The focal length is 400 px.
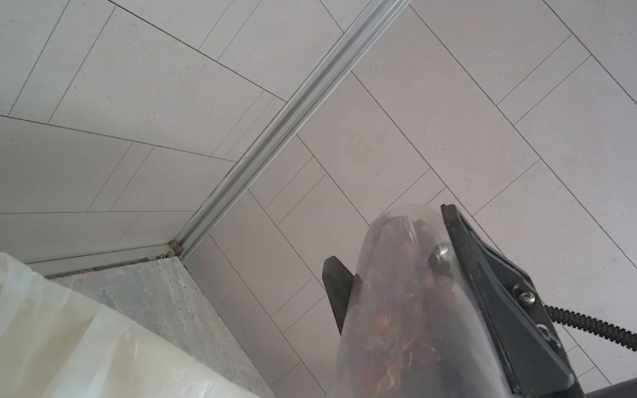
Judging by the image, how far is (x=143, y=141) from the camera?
51.6cm

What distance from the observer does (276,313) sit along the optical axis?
739 millimetres

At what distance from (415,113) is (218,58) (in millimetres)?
315

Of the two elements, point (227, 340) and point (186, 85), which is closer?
point (186, 85)

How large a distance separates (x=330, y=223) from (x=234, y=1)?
362mm

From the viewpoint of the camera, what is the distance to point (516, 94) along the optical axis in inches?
24.22

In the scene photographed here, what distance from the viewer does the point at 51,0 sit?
0.325 m

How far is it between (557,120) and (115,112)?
57.5cm

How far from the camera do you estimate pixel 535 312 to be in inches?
7.63

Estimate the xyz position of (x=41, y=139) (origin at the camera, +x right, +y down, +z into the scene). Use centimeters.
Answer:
(-27.5, -5.2, 40.9)

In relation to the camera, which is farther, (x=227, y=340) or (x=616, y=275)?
(x=227, y=340)

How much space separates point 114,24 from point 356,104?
398 mm

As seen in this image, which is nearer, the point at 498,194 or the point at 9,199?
the point at 9,199

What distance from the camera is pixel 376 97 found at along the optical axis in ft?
2.234

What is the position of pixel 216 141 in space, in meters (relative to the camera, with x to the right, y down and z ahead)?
(-0.157, -0.077, 0.634)

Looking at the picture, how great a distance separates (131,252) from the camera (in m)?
0.665

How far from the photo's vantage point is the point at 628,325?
561 millimetres
